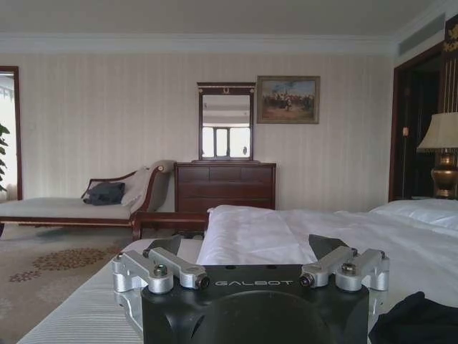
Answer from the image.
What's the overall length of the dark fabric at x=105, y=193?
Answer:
38 cm.
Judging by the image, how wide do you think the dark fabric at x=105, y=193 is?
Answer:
26 cm.
